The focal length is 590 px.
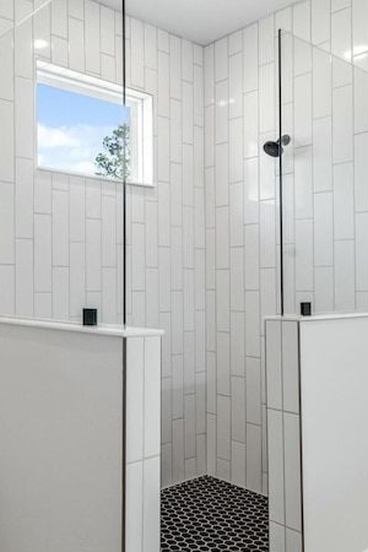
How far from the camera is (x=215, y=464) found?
353 cm

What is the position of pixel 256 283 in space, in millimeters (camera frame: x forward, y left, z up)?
(3356, -388, -34)

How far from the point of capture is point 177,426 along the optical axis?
3.37 metres

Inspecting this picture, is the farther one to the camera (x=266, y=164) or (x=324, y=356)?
(x=266, y=164)

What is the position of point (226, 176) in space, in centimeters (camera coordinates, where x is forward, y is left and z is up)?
(349, -24, 59)

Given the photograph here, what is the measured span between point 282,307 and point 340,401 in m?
0.41

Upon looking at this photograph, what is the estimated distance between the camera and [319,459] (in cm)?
211

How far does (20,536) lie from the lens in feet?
6.00

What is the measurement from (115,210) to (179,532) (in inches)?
70.6

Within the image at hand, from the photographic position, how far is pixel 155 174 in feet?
10.7

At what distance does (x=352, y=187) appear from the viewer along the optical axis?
2.51 m

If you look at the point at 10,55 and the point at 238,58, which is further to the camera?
the point at 238,58

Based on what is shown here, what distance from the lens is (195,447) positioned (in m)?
3.49

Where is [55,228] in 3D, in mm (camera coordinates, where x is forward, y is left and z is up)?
(1680, 372, 138)

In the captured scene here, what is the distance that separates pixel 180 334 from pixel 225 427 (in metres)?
0.57

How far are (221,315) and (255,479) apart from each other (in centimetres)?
88

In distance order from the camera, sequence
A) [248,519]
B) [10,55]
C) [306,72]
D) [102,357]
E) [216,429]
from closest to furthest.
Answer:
[102,357] < [10,55] < [306,72] < [248,519] < [216,429]

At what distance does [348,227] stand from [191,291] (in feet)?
4.09

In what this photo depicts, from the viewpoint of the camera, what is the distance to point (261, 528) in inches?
112

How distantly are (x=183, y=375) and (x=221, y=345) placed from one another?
0.29 m

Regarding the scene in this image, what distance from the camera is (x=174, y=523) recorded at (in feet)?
9.37

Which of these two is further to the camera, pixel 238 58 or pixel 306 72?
pixel 238 58

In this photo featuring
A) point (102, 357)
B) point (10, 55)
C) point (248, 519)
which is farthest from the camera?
point (248, 519)
